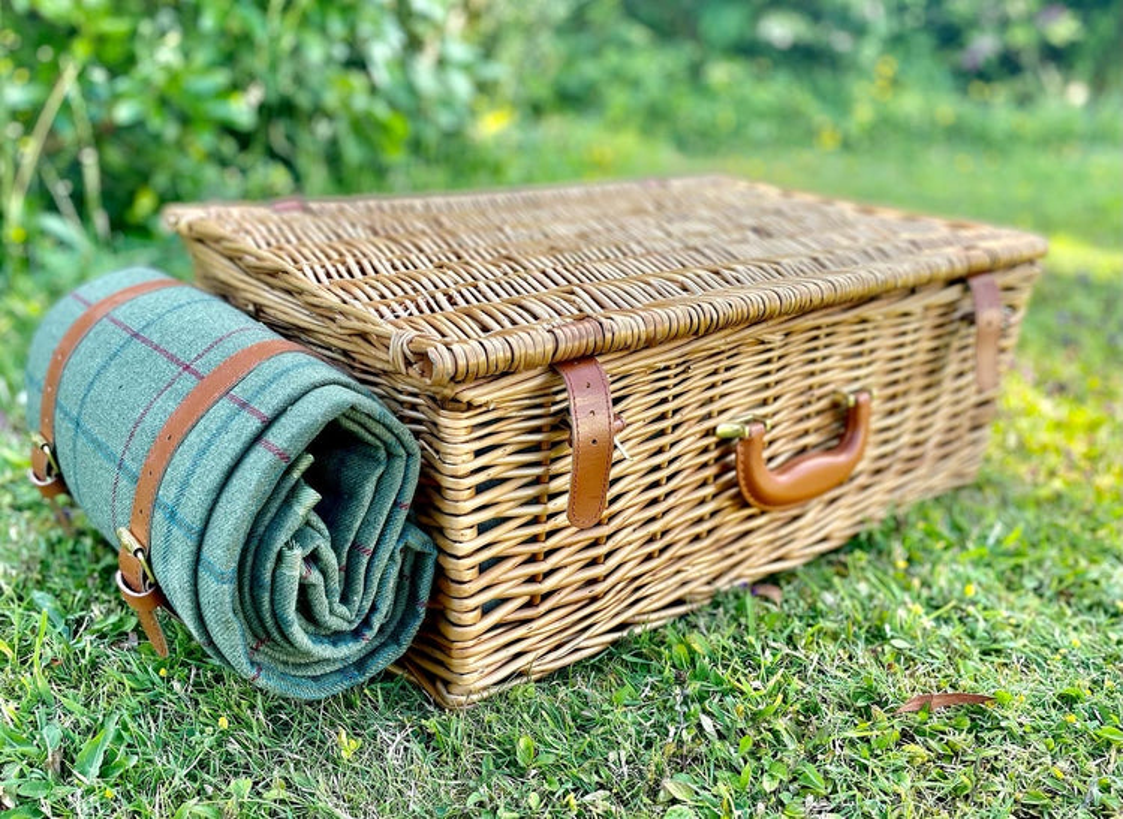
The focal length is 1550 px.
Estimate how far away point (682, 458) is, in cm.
88.4
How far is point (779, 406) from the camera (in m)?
0.93
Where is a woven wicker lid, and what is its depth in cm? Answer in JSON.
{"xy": [578, 267], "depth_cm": 89.4}
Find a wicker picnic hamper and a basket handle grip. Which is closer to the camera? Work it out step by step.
Wicker picnic hamper: pixel (634, 387), depth ≈ 83.9 cm
Basket handle grip: pixel (803, 466), depth ≈ 94.2 cm
Compare the depths: 83.9 < 94.2
Closer to the camera: wicker picnic hamper
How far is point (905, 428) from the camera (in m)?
1.03
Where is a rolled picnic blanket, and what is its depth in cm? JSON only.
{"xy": [231, 482], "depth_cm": 74.8}
